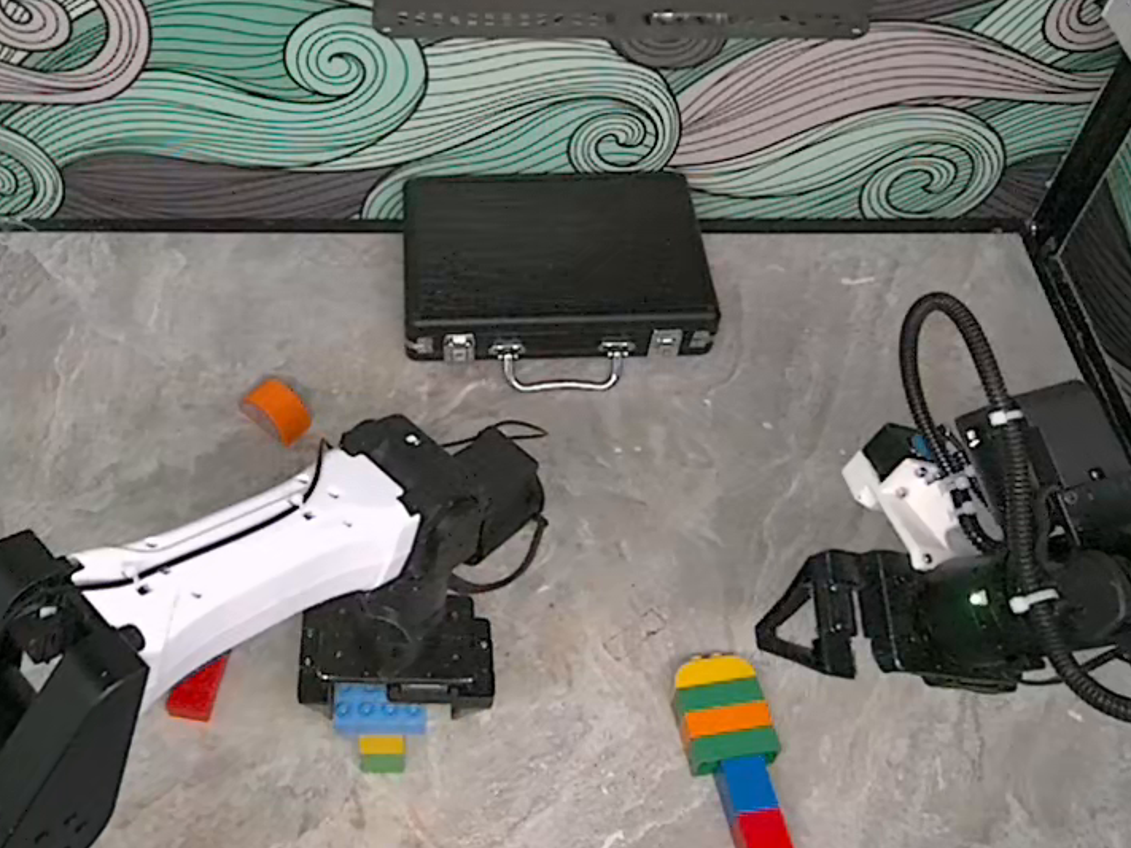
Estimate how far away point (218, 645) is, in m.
0.522
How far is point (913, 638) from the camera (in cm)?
61.9
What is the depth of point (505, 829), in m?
0.844
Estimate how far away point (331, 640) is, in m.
0.753
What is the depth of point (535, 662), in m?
0.925
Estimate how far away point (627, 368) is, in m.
1.105
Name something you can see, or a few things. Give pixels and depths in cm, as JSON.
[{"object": "orange lego brick", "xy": [700, 723], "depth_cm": 87.3}, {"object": "yellow half-round lego brick", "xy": [703, 667], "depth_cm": 88.8}, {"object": "blue square lego brick", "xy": [748, 788], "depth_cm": 84.2}, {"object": "black hard case", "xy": [559, 274], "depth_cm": 122.7}]
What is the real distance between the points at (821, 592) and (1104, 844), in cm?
40.6
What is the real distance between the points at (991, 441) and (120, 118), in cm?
88.7
